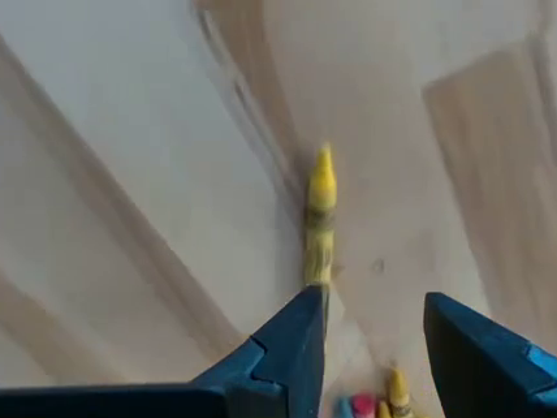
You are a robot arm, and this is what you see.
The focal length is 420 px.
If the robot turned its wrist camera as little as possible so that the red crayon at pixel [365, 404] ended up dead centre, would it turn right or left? right
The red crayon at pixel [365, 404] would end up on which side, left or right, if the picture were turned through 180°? left
